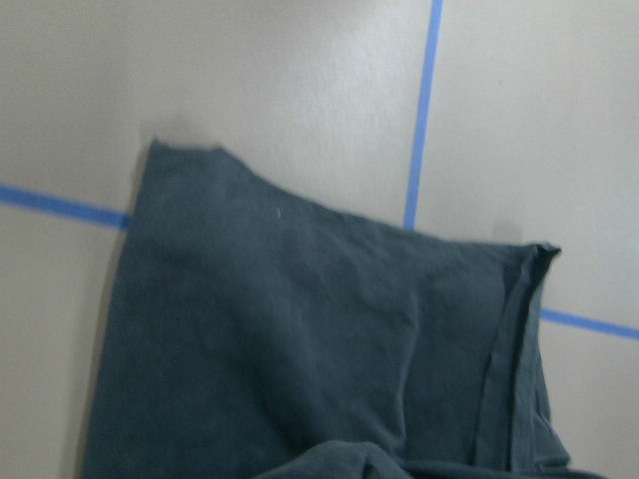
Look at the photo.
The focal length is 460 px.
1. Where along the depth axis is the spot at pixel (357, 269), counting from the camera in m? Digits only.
0.319
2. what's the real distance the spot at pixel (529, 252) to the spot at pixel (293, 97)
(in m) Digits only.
0.225
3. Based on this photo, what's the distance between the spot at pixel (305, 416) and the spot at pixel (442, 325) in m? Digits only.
0.122
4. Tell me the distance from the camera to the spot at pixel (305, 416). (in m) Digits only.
0.293
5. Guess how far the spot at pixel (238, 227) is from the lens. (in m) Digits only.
0.282
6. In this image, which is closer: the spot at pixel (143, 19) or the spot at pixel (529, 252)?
spot at pixel (143, 19)
